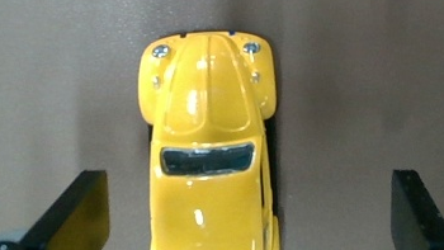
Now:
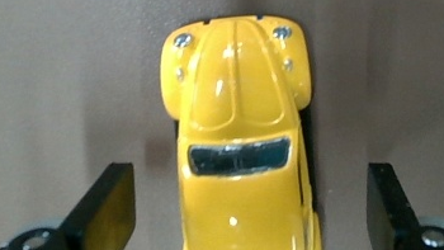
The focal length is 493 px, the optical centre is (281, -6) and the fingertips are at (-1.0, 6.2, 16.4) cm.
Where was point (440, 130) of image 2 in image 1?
[395, 138]
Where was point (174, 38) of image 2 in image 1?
[152, 49]
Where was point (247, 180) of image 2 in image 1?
[214, 181]
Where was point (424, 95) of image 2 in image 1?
[381, 107]
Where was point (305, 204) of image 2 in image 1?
[265, 206]
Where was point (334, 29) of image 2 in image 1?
[301, 46]
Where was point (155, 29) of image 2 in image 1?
[135, 40]
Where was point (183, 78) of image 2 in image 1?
[159, 85]
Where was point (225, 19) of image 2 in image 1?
[200, 33]
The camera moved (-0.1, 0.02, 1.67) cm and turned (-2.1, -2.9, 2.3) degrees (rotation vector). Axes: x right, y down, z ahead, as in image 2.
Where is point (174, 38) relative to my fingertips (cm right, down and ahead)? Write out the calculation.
Same point in image 1: (152, 49)
Lens distortion: small
Corrected for the turn = (152, 49) rotated by (2.1, 2.9, -2.3) degrees = (181, 35)
Shift in x = 181 − 174 = 7 px, too small to triangulate
Depth ≈ 15.2 cm
Right of the camera = (x − centre x) × depth ÷ focal length = (174 − 281) × 15.2 ÷ 493 = -3.3 cm
Down from the camera = (y − centre y) × depth ÷ focal length = (38 − (-6)) × 15.2 ÷ 493 = 1.4 cm
Offset = (right, down, depth) − fingertips = (-3.3, 1.4, 15.2) − (-1.0, 6.2, 16.4) = (-2.3, -4.8, -1.2) cm
Between the fingers? no
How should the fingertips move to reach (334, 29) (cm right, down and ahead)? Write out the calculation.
Same point in image 1: (301, 46)
Lens distortion: small
Corrected for the turn = (301, 46) rotated by (2.1, 2.9, -2.3) degrees = (328, 27)
Shift in x = 328 − 334 = -6 px, too small to triangulate
Depth ≈ 17.1 cm
Right of the camera = (x − centre x) × depth ÷ focal length = (334 − 281) × 17.1 ÷ 493 = 1.8 cm
Down from the camera = (y − centre y) × depth ÷ focal length = (29 − (-6)) × 17.1 ÷ 493 = 1.2 cm
Offset = (right, down, depth) − fingertips = (1.8, 1.2, 17.1) − (-1.0, 6.2, 16.4) = (2.8, -5.0, 0.7) cm
Between the fingers? no
